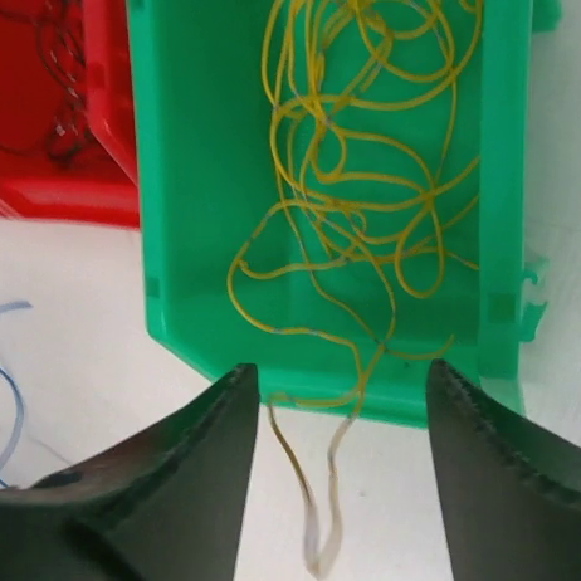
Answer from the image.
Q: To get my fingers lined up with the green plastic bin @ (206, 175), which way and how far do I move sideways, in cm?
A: Left 4.5 cm.
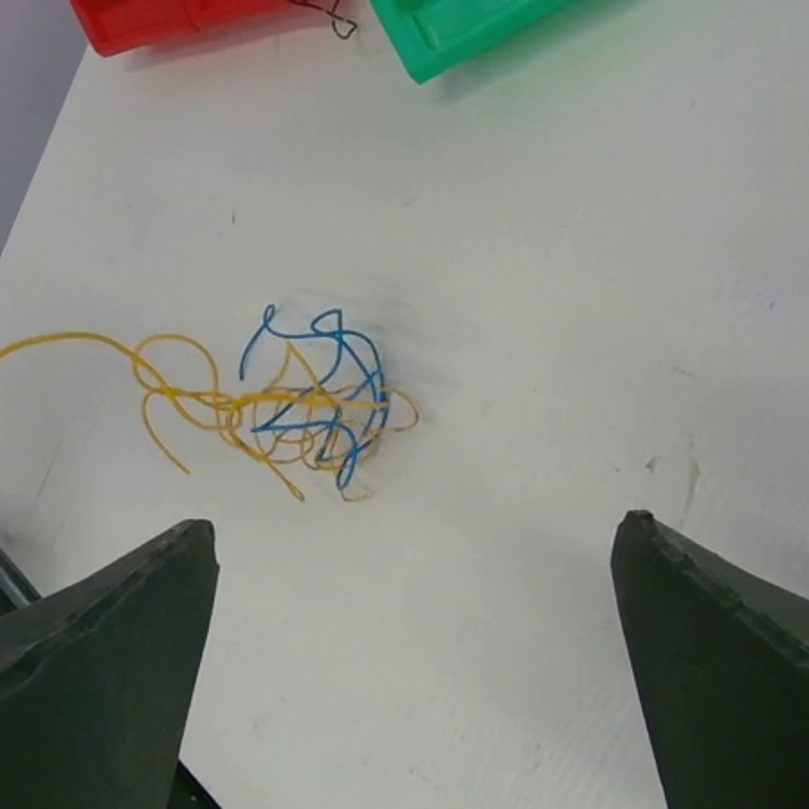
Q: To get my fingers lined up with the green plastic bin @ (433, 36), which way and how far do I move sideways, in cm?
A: Right 1.3 cm.
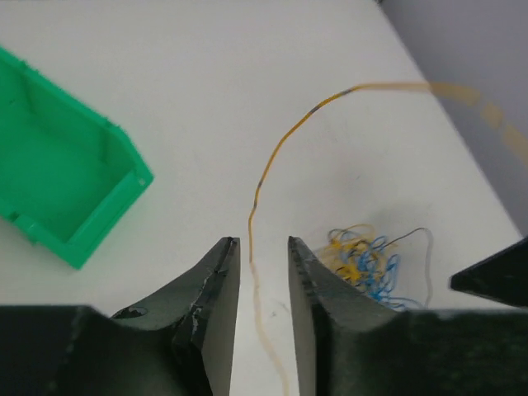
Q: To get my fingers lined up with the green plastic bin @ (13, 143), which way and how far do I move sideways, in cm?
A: Left 26.0 cm.
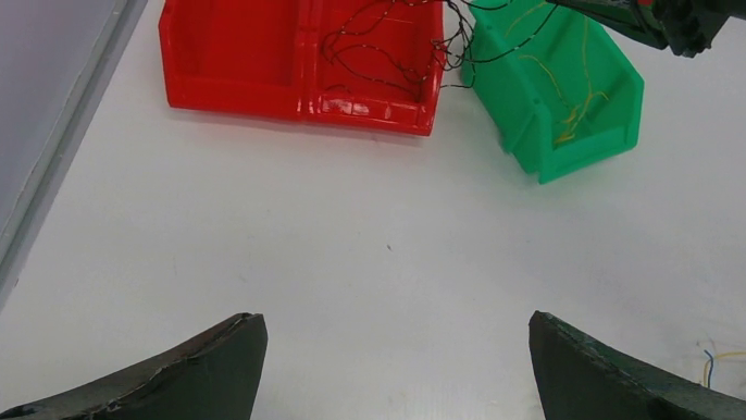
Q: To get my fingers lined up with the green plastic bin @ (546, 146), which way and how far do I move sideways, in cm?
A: Right 13.1 cm.
